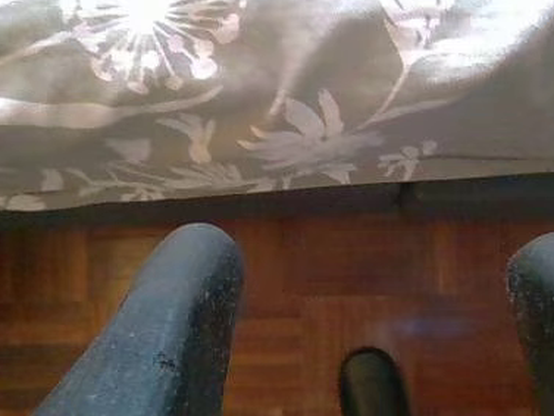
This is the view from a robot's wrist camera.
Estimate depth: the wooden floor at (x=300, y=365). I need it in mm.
693 mm
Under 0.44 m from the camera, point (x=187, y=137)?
yes
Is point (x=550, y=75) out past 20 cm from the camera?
yes
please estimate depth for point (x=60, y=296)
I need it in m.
0.743 m
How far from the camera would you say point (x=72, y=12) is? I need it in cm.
28.4 cm
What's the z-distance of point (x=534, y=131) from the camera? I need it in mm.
304 mm
